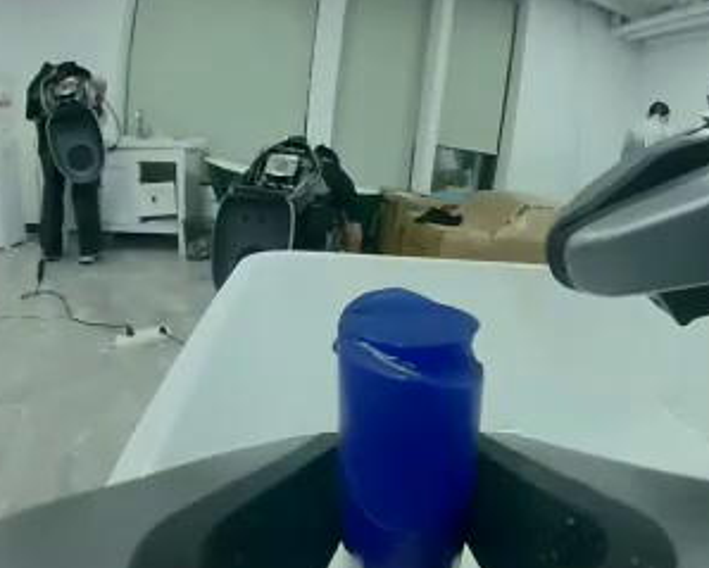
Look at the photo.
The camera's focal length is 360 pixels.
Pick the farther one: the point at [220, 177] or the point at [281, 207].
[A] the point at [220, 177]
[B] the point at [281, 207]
[A] the point at [220, 177]

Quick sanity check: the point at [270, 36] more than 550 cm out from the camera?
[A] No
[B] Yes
[A] No

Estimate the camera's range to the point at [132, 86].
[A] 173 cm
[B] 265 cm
[B] 265 cm

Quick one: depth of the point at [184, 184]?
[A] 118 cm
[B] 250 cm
[B] 250 cm

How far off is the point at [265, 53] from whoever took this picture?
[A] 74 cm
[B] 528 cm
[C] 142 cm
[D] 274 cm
[D] 274 cm

